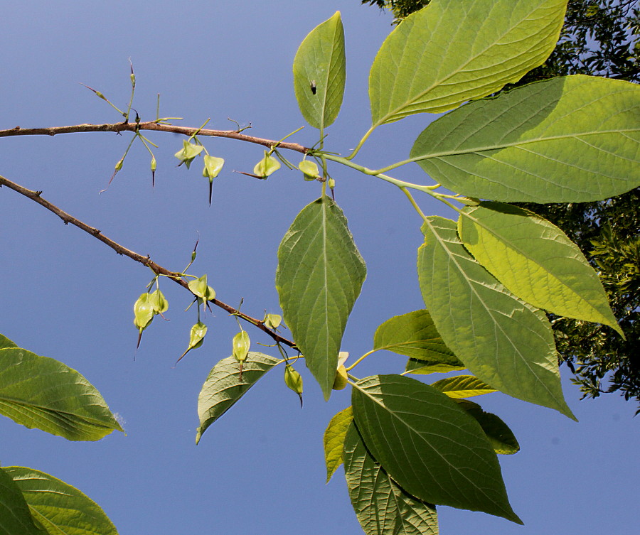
What's the distance to the winged seed capsule seen at x=294, y=381 from the camera position, in centimetres? A rough figure will do. Answer: 41 cm.
Depth estimate for the green leaf seen at x=318, y=285, please. (in centimetres) A rough figure will do. Answer: 33 cm.
How far would I have to move to get from the slender stem seen at x=379, y=174 to the winged seed capsule seen at x=294, y=381 in a straight line, in centimetres? A rough figure will do. Answer: 14 cm.
What's the distance between the spot at x=464, y=117 and the green leaf seen at x=318, y=285, in centimetres? A rough figure will do. Answer: 11 cm.
How far is the slender stem seen at x=379, y=174 from me, looking through this camera, in centimetres? A rough figure will do. Answer: 36 cm.
What's the z-distance of the spot at x=464, y=117 from the camera, in centimetres? A rough figure will do. Answer: 34 cm.
Depth reading at the spot at x=347, y=256, in centimetres? A rough figure will do. Answer: 34 cm.
